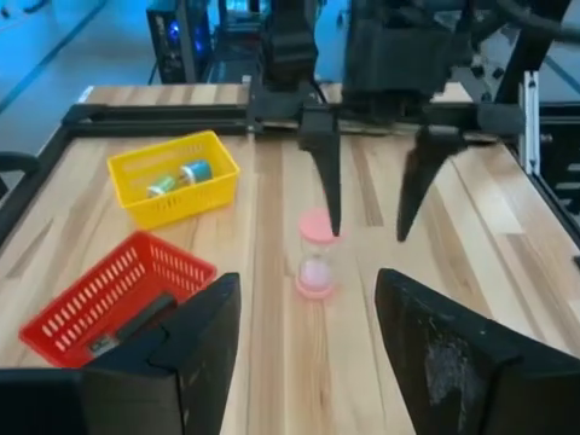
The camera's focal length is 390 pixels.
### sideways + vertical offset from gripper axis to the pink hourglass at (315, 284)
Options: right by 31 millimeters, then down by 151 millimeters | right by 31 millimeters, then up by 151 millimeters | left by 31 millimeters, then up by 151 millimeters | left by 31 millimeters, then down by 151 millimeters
right by 31 millimeters, then down by 151 millimeters

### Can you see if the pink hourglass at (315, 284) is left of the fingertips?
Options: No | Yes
No

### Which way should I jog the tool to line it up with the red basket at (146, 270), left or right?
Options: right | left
left

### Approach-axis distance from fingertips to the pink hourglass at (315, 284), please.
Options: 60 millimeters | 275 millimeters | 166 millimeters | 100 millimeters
275 millimeters

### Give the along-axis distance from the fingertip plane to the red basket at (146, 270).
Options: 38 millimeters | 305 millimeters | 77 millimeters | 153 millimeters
305 millimeters

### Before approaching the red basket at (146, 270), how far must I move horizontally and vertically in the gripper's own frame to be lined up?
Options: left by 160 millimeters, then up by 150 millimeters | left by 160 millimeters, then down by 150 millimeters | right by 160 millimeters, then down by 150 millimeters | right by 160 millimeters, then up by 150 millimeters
left by 160 millimeters, then down by 150 millimeters

